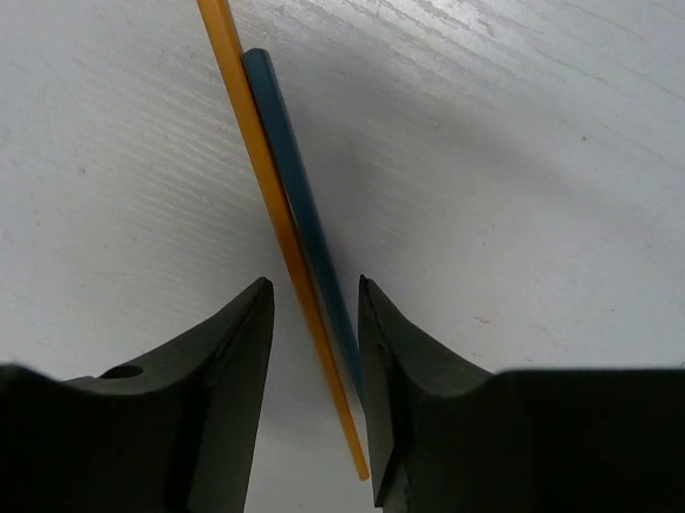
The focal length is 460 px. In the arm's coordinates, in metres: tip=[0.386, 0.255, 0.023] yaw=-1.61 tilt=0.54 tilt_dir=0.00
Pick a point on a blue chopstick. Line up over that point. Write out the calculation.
Blue chopstick: pixel (265, 87)
Spot straight below the gripper: (316, 279)
Offset right in the picture ≈ -0.014 m
Offset up in the picture ≈ 0.061 m
Picture right, in the arm's axes = (cos(yaw), sin(yaw)) = (cos(-1.61), sin(-1.61)) = (-0.039, -0.999)
Picture up, in the arm's axes = (-sin(yaw), cos(yaw)) = (0.999, -0.039)
Move = offset right * picture right + offset up * picture up = -0.014 * (-0.039, -0.999) + 0.061 * (0.999, -0.039) = (0.061, 0.012) m
Goal = tip + move = (0.386, 0.255) + (0.061, 0.012) = (0.447, 0.267) m
Distance to move = sqrt(0.061^2 + 0.012^2) = 0.062 m
Lined up to begin with (within 0.02 m)? 0.062 >= 0.02, so no
